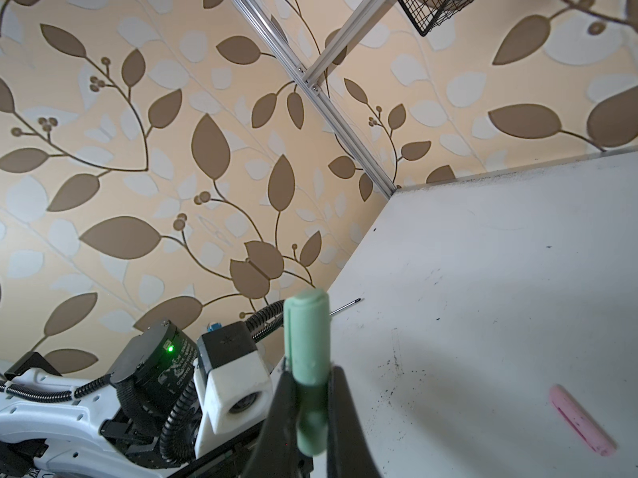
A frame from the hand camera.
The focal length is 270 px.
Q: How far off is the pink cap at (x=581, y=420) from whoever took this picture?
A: 270 millimeters.
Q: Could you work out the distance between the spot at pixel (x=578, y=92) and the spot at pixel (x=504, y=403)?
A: 453 millimeters.
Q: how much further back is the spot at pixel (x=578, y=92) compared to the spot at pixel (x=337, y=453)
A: 367 millimeters.
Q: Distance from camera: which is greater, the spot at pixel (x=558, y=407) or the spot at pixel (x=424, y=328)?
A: The spot at pixel (x=424, y=328).
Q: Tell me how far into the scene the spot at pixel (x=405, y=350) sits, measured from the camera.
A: 467 millimeters.
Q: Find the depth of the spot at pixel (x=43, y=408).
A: 286 millimeters.
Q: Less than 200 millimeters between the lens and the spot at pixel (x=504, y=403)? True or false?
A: False.
